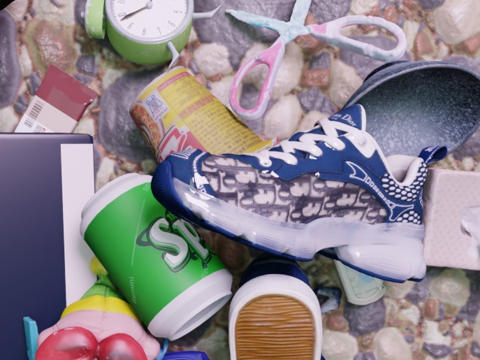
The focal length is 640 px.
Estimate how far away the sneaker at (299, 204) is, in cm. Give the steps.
Edge pixels: (155, 169), (424, 229)
Real span parallel to the image plane ≈ 22.5 cm
Span in pixels = sqrt((424 - 155)^2 + (229 - 169)^2) = 276 px
Depth = focal length * real span / span in pixels = 640 * 22.5 / 276 = 52.2 cm
